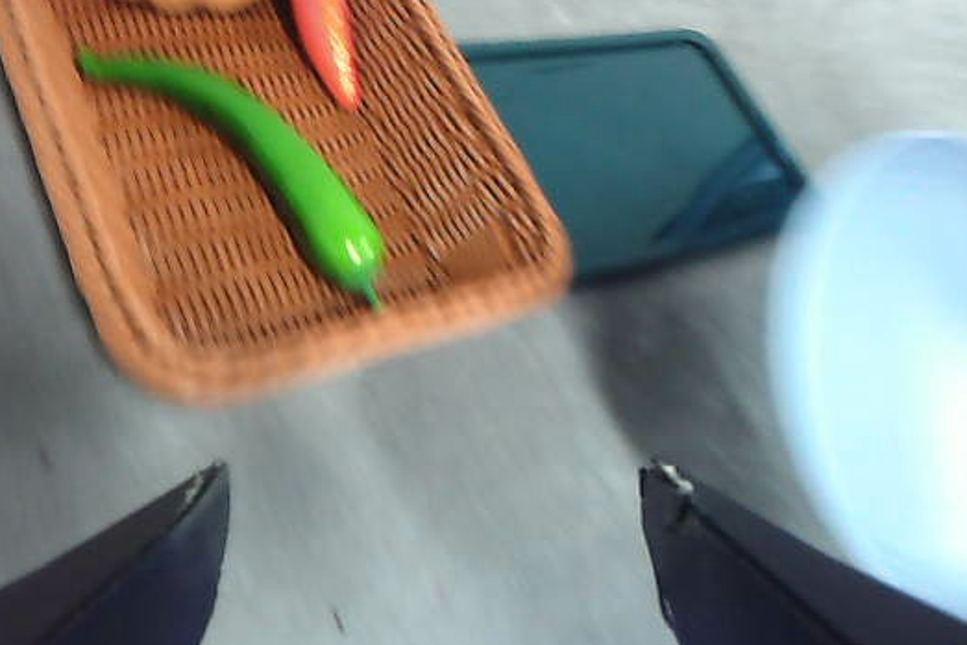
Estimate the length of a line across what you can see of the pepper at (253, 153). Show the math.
Physical size ≈ 14.8 cm
Opposite edges: (136, 56), (383, 261)
Size in the image = √((383 − 136)² + (261 − 56)²) = 321 px
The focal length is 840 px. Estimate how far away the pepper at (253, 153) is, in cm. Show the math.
Distance from the camera = focal length × physical size / size in the image = 840 × 14.8 / 321 = 38.7 cm
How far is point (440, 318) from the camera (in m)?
0.324
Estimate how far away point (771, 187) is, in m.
0.528
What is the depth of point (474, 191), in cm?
38.5
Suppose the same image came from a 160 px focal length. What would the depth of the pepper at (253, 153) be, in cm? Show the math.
Distance from the camera = focal length × physical size / size in the image = 160 × 14.8 / 321 = 7.4 cm
